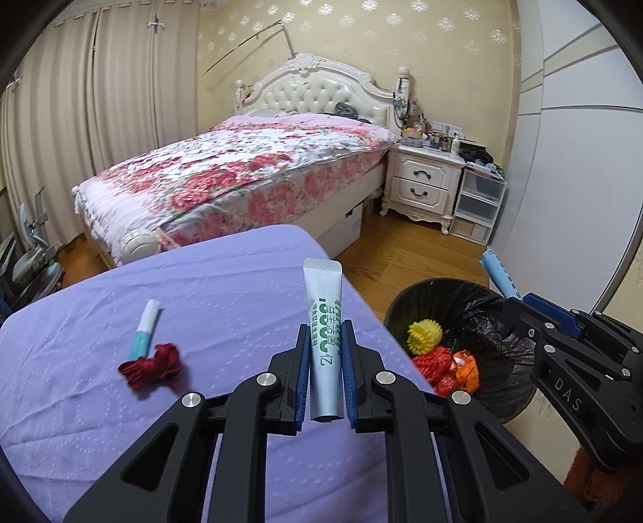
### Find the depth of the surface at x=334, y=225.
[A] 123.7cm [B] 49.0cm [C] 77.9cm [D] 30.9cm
[A] 123.7cm

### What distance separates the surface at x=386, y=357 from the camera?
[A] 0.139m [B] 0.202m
[B] 0.202m

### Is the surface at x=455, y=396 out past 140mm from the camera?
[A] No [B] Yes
[A] No

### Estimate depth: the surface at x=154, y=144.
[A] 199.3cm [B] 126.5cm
[A] 199.3cm

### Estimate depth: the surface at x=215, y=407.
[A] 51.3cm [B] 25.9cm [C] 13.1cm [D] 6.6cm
[D] 6.6cm

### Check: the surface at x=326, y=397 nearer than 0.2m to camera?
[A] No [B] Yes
[B] Yes

